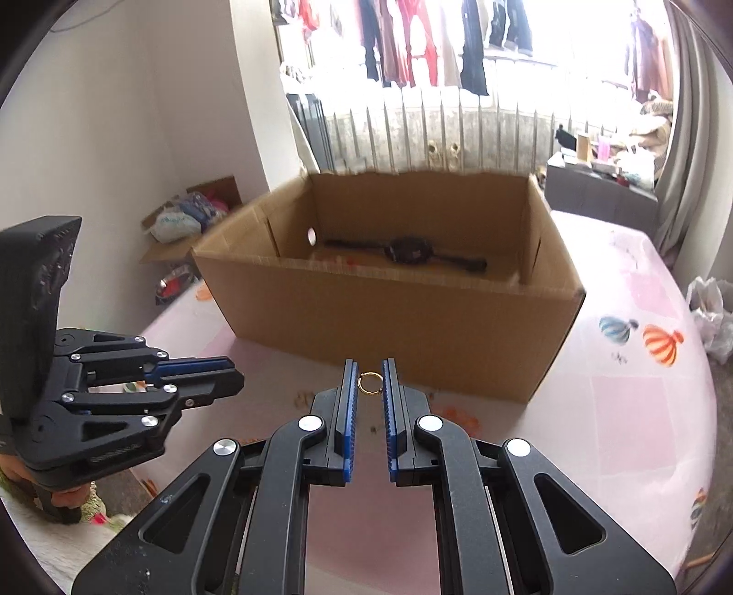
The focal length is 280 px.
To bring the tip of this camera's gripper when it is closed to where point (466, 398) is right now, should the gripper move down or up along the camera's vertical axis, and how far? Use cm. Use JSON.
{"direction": "down", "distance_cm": 4.1}

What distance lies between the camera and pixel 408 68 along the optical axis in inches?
48.23

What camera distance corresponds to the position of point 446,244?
337mm

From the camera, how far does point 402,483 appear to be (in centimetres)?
6.6

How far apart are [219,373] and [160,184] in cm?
135.2

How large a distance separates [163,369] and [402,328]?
15.6cm

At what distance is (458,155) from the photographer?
1887 millimetres

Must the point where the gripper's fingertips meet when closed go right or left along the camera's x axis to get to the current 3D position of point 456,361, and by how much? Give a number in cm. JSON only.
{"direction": "right", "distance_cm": 5.5}

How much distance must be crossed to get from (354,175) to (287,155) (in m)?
0.965

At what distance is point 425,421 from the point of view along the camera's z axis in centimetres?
7.8

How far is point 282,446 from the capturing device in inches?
2.60

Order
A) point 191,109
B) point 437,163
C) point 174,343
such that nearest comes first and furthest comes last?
point 174,343
point 191,109
point 437,163

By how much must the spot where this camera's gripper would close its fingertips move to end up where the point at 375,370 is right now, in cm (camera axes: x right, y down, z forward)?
(0.2, 2.1, 8.9)

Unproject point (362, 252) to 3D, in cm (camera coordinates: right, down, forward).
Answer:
(-1.2, -6.0, 36.7)

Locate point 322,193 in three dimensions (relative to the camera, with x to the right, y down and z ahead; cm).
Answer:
(-6.6, -14.1, 35.8)

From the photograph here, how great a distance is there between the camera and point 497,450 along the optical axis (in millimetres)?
70

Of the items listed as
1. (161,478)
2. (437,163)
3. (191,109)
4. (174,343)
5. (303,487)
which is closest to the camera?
(303,487)

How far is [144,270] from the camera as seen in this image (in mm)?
977

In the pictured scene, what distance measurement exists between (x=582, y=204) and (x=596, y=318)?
3.295 ft

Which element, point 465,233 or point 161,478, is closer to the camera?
point 161,478

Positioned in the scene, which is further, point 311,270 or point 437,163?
point 437,163

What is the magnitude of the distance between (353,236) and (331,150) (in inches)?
57.95

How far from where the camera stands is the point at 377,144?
2020 millimetres

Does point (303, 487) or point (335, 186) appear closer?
point (303, 487)

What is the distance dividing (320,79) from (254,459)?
2486mm

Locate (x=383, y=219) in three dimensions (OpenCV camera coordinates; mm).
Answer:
(16, -99, 350)

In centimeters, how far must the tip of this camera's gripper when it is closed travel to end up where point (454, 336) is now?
6.1
